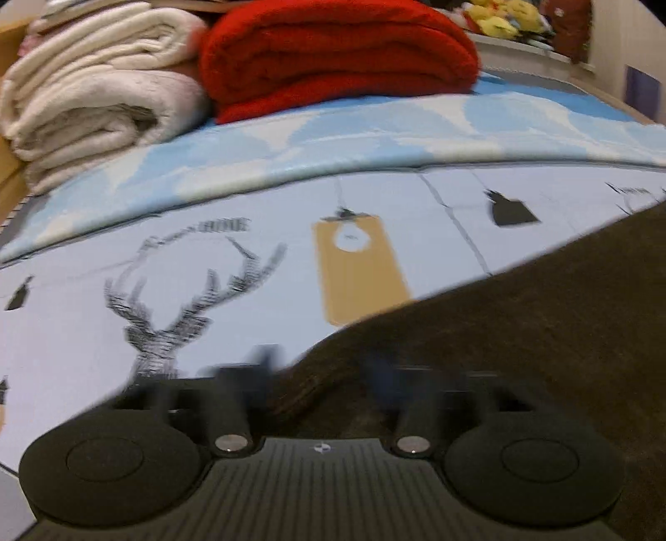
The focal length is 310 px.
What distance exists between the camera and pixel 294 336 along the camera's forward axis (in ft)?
0.657

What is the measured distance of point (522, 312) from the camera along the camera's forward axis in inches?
6.75

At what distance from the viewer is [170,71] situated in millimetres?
463

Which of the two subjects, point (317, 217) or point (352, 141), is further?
point (352, 141)

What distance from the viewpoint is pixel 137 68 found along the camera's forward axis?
1.432 feet

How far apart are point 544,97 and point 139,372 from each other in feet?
3.444

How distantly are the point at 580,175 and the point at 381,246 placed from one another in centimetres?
35.0

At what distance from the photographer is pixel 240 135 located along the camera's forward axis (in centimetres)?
48.7

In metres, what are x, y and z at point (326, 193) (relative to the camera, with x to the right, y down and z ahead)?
(0.002, -0.088, 0.317)

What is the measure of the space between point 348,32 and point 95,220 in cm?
52.2

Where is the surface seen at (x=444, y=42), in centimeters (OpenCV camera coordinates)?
(23.2, -45.5, 43.8)

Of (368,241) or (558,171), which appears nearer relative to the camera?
(368,241)

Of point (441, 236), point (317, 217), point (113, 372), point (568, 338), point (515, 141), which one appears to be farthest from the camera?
point (515, 141)

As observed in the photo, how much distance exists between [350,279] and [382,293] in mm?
27

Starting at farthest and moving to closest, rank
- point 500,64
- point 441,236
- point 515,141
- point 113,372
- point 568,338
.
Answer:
point 500,64, point 515,141, point 441,236, point 113,372, point 568,338

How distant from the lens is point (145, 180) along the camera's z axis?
414 mm

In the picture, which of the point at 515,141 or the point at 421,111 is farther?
the point at 421,111

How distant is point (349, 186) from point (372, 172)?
4.2cm

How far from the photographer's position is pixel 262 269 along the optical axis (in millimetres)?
248

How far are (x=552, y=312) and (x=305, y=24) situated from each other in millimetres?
558

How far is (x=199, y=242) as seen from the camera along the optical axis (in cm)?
28.4

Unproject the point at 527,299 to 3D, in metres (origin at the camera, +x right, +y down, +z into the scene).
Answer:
(0.137, 0.015, 0.177)

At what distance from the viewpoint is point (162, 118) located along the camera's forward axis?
1.519 ft
